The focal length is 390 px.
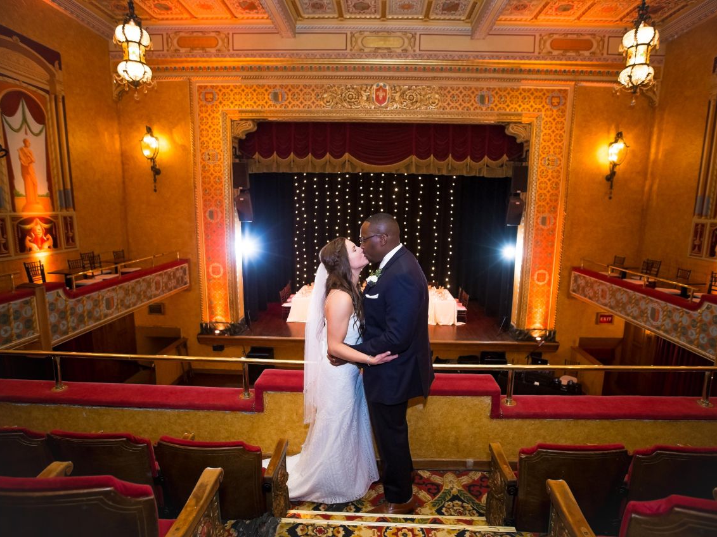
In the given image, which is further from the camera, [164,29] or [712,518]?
[164,29]

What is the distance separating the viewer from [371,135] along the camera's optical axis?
8.99m

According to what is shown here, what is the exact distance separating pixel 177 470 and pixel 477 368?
6.48 ft

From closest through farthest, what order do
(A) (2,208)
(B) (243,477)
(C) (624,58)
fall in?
(B) (243,477) < (A) (2,208) < (C) (624,58)

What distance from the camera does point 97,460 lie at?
7.32ft

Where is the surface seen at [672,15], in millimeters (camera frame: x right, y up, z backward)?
(6323, 5090, -7550)

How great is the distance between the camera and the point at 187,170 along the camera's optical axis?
360 inches

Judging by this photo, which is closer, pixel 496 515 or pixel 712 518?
pixel 712 518

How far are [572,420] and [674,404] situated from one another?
33.0 inches

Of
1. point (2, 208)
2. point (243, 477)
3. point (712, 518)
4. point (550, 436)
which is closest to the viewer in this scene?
point (712, 518)

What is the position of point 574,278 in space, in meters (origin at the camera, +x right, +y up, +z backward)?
(4.99, -0.22, -8.77)

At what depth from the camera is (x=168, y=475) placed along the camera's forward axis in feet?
7.34

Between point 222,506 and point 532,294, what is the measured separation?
8346 millimetres

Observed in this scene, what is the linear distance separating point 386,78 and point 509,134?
300 centimetres

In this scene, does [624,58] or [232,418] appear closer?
[232,418]

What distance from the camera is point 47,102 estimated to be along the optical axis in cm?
751

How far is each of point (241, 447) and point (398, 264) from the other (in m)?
1.31

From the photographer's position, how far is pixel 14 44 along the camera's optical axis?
6789 mm

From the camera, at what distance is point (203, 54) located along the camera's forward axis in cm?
859

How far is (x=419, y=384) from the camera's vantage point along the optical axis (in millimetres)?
2346

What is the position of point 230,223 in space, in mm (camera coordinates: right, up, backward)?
(-2977, 1046, -9232)

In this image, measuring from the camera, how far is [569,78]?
831 centimetres

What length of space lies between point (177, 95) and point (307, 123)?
2.91m
